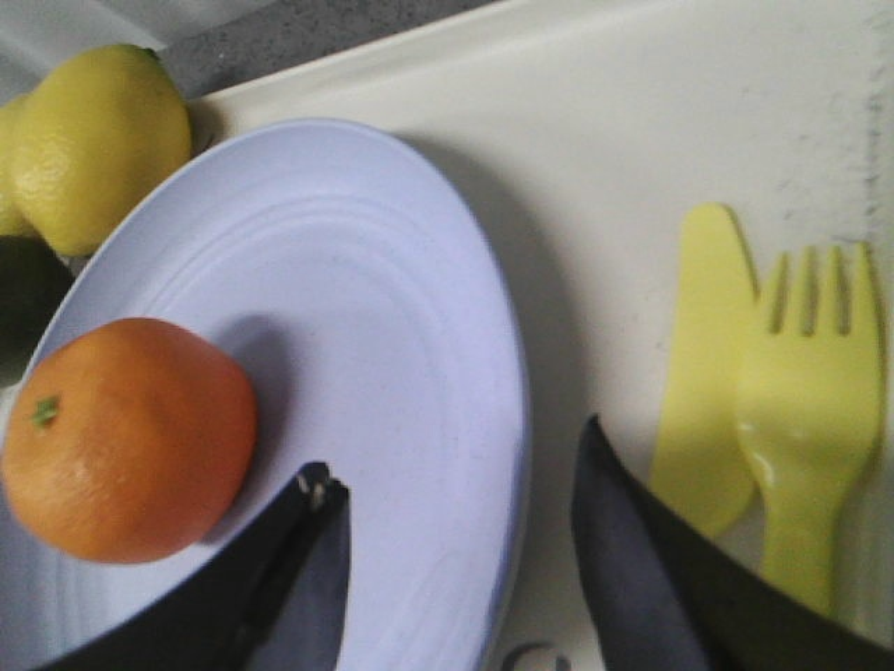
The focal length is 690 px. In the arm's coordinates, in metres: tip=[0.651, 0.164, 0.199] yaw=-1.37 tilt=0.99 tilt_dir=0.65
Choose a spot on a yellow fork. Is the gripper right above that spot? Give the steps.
Yellow fork: at (812, 383)
Spot straight below the gripper: (601, 556)
Offset right in the picture: about 0.051 m
Offset up in the picture: about 0.027 m
Picture right, in the arm's axes = (cos(yaw), sin(yaw)) = (cos(-1.37), sin(-1.37)) = (0.199, -0.980)
Picture up, in the arm's axes = (-sin(yaw), cos(yaw)) = (0.980, 0.199)
Move = offset right * picture right + offset up * picture up = 0.051 * (0.199, -0.980) + 0.027 * (0.980, 0.199) = (0.037, -0.045) m
Goal = tip + move = (0.651, 0.164) + (0.037, -0.045) = (0.688, 0.119) m
Distance to move = sqrt(0.037^2 + (-0.045)^2) = 0.058 m
Lined up (within 0.02 m)? 0.058 >= 0.02, so no
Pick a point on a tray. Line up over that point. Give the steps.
Tray: at (581, 119)
Spot straight below the gripper: (601, 556)
Offset right in the picture: about 0.013 m (measured parallel to the ground, though from here the point appears left of the landing spot)
Offset up in the picture: about 0.121 m
Picture right, in the arm's axes = (cos(yaw), sin(yaw)) = (cos(-1.37), sin(-1.37)) = (0.199, -0.980)
Picture up, in the arm's axes = (-sin(yaw), cos(yaw)) = (0.980, 0.199)
Move = offset right * picture right + offset up * picture up = 0.013 * (0.199, -0.980) + 0.121 * (0.980, 0.199) = (0.121, 0.011) m
Goal = tip + move = (0.651, 0.164) + (0.121, 0.011) = (0.772, 0.175) m
Distance to move = sqrt(0.121^2 + 0.011^2) = 0.121 m
Lined up already (within 0.02 m)? 0.121 >= 0.02, so no
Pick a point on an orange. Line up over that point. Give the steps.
Orange: at (129, 448)
Spot straight below the gripper: (601, 556)
Offset right in the picture: about -0.104 m
Offset up in the picture: about 0.031 m
Picture right, in the arm's axes = (cos(yaw), sin(yaw)) = (cos(-1.37), sin(-1.37)) = (0.199, -0.980)
Picture up, in the arm's axes = (-sin(yaw), cos(yaw)) = (0.980, 0.199)
Move = offset right * picture right + offset up * picture up = -0.104 * (0.199, -0.980) + 0.031 * (0.980, 0.199) = (0.010, 0.108) m
Goal = tip + move = (0.651, 0.164) + (0.010, 0.108) = (0.661, 0.272) m
Distance to move = sqrt(0.010^2 + 0.108^2) = 0.108 m
Lined up already (within 0.02 m)? 0.108 >= 0.02, so no
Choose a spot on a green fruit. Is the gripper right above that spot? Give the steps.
Green fruit: at (35, 280)
Spot straight below the gripper: (601, 556)
Offset right in the picture: about -0.216 m
Offset up in the picture: about 0.128 m
Picture right, in the arm's axes = (cos(yaw), sin(yaw)) = (cos(-1.37), sin(-1.37)) = (0.199, -0.980)
Picture up, in the arm's axes = (-sin(yaw), cos(yaw)) = (0.980, 0.199)
Move = offset right * picture right + offset up * picture up = -0.216 * (0.199, -0.980) + 0.128 * (0.980, 0.199) = (0.082, 0.237) m
Goal = tip + move = (0.651, 0.164) + (0.082, 0.237) = (0.733, 0.401) m
Distance to move = sqrt(0.082^2 + 0.237^2) = 0.251 m
Lined up (within 0.02 m)? 0.251 >= 0.02, so no
